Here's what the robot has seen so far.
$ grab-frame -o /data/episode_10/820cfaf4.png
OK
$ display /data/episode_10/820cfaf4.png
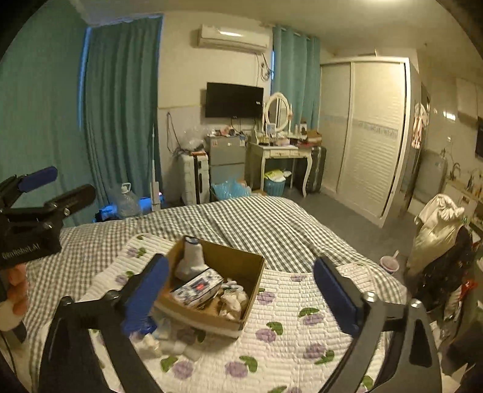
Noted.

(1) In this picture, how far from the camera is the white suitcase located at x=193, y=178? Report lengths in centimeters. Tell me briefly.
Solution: 185 cm.
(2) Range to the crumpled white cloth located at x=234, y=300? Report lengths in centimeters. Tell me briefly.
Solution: Roughly 37 cm.
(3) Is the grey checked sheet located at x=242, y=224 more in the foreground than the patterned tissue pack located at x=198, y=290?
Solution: No
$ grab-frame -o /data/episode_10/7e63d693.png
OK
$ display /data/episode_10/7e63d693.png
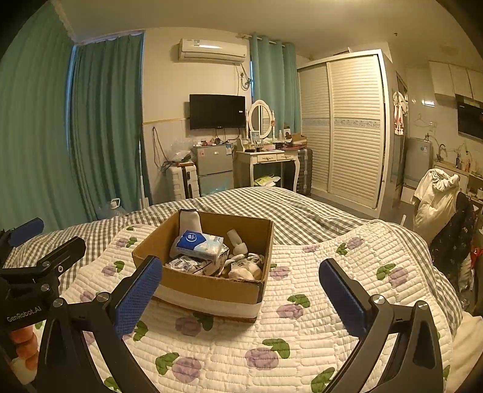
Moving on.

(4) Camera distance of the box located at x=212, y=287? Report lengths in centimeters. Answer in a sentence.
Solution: I'd estimate 23 cm.
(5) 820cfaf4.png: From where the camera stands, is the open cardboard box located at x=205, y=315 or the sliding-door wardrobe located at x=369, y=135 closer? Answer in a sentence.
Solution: It's the open cardboard box.
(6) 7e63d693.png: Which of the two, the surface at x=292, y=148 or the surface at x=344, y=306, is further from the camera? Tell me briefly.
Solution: The surface at x=292, y=148, by depth.
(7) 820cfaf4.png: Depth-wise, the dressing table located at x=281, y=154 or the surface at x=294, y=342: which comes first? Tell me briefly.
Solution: Closer: the surface at x=294, y=342
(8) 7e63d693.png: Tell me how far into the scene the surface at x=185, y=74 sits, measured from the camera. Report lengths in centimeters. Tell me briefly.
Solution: Somewhere near 185 cm.
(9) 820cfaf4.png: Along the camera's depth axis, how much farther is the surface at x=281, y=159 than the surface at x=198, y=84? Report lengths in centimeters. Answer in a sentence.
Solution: The surface at x=281, y=159 is farther by 62 cm.
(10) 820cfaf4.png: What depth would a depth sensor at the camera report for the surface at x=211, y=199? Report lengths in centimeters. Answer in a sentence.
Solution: The depth is 200 cm.
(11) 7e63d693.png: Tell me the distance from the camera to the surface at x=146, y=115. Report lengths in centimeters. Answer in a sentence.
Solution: I'd say 180 cm.
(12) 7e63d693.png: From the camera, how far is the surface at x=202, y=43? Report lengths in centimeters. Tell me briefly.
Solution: Roughly 165 cm.
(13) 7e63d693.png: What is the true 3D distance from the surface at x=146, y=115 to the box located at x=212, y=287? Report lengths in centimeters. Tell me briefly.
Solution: Best guess: 214 cm.
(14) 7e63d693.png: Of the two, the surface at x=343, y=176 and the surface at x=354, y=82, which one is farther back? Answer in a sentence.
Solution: The surface at x=343, y=176 is the farther one.
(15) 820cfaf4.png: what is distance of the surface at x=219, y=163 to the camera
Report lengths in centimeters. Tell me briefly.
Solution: Roughly 193 cm.
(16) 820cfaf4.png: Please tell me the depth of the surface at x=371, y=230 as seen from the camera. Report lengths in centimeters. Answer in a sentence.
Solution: I'd say 174 cm.
